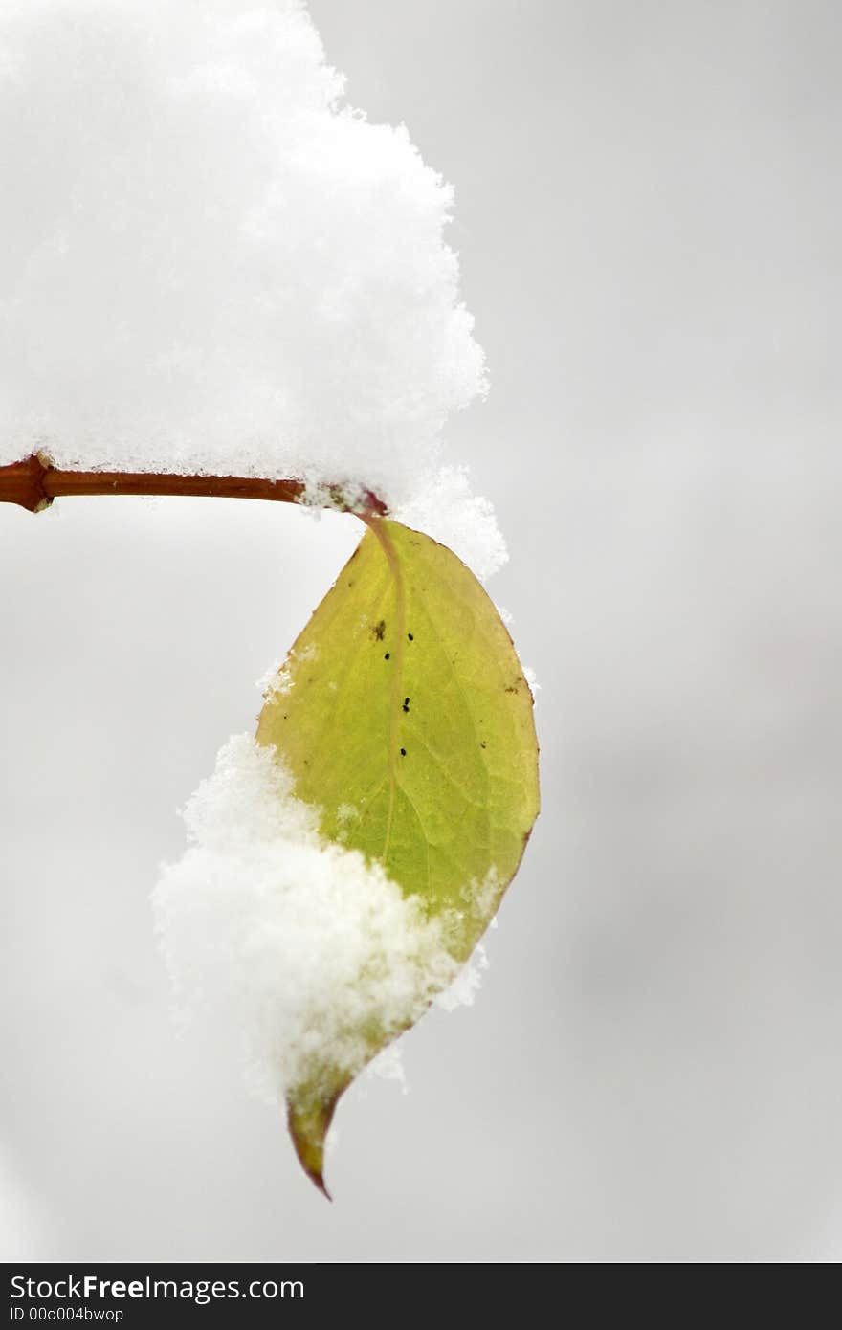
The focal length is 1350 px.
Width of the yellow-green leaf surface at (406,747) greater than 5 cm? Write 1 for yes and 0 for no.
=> 0
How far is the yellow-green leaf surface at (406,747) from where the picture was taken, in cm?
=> About 10.3 cm
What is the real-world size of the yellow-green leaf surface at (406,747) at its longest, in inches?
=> About 2.0 in
